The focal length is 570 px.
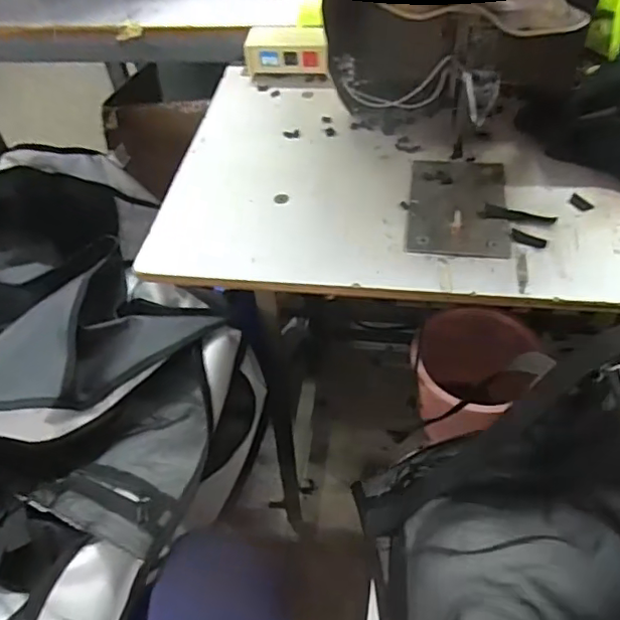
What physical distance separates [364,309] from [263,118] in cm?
64.7

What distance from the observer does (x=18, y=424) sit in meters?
0.642

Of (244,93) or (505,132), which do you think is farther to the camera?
(244,93)

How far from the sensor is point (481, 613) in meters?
0.355

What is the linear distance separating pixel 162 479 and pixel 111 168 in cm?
61.1

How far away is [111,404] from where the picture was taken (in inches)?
26.19

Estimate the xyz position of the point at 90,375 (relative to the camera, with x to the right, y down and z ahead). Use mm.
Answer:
(-260, 78, 670)

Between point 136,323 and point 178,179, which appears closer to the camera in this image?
point 178,179

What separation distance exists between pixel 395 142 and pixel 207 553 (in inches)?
19.54

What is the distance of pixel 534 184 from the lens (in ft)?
1.883

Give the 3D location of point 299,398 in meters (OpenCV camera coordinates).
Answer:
(-0.020, 0.167, 1.075)

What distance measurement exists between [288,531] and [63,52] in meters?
0.863

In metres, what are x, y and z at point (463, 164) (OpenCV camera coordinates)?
(0.162, -0.153, 0.598)

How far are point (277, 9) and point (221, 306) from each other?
1.341 feet

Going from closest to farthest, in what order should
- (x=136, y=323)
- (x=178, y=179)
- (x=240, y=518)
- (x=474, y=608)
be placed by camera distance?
1. (x=474, y=608)
2. (x=178, y=179)
3. (x=136, y=323)
4. (x=240, y=518)

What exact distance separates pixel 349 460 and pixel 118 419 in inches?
22.67

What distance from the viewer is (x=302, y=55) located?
71.1 cm

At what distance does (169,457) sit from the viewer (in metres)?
0.589

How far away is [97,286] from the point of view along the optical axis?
69.7cm

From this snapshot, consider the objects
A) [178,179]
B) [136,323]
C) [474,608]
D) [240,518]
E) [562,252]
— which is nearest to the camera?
[474,608]

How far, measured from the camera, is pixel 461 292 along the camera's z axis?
0.489 meters

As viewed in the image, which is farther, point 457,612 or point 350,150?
point 350,150

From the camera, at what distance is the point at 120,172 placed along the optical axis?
98.6cm
